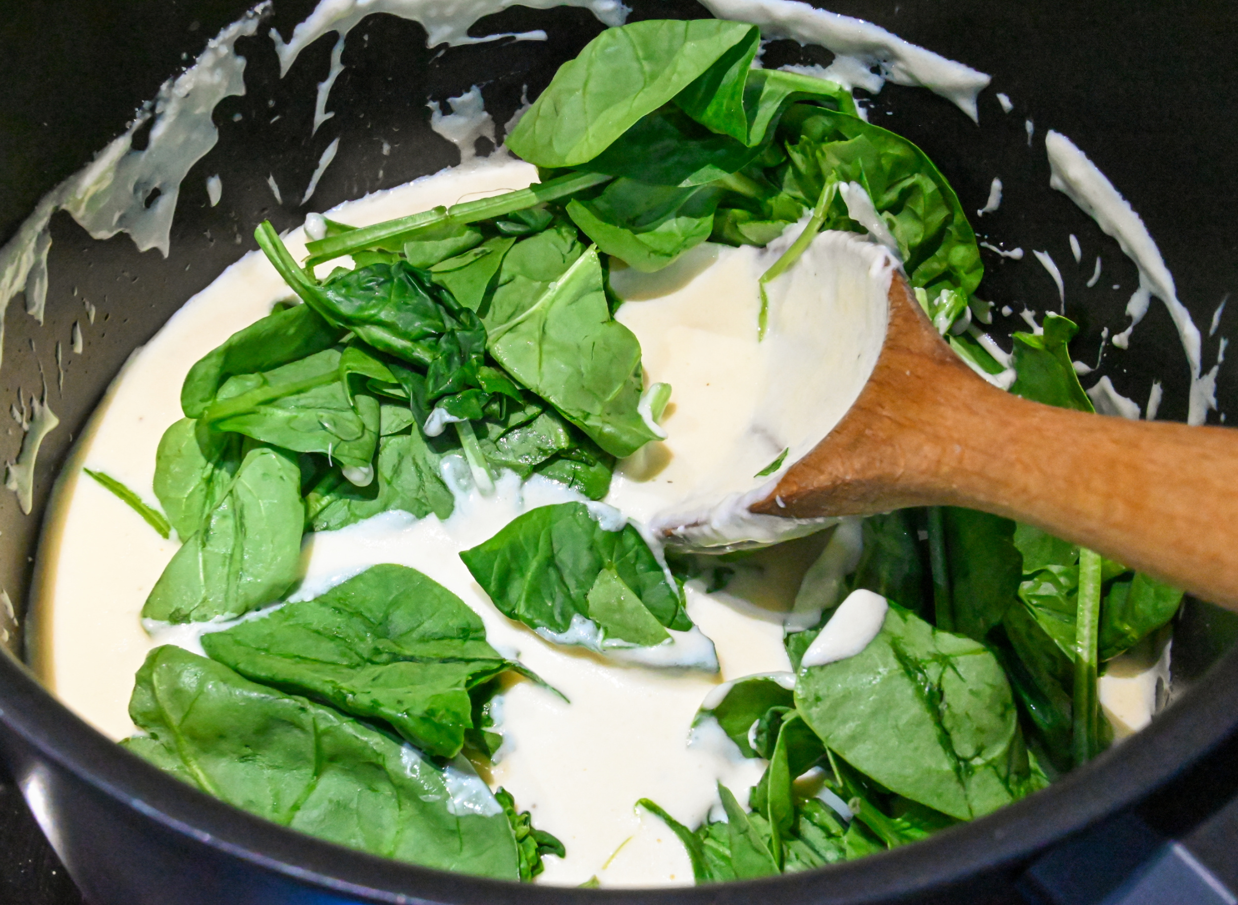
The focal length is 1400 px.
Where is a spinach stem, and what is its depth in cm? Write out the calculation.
Location: (451, 214)
Edges: (310, 254), (612, 177)
Size in pixels = sqrt((612 - 310)**2 + (254 - 177)**2) = 312 px
Physical size ~ 6.6 cm
Depth = focal length * physical size / size in pixels = 1400 * 6.6 / 312 = 29.6 cm
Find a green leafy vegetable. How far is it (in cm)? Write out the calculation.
Location: (308, 769)
Edges: (134, 691), (516, 858)
Size in pixels = sqrt((516 - 134)**2 + (858 - 691)**2) = 417 px
Physical size ~ 7.2 cm
Depth = focal length * physical size / size in pixels = 1400 * 7.2 / 417 = 24.2 cm
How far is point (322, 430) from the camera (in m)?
0.269
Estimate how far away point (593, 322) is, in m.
0.288
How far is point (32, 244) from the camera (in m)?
0.269
